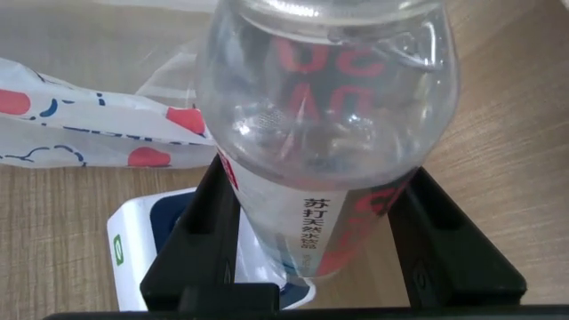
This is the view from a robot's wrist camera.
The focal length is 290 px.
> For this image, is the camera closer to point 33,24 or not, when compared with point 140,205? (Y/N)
N
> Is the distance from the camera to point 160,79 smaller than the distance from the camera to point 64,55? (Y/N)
N
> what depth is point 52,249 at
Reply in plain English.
The depth is 0.170 metres.
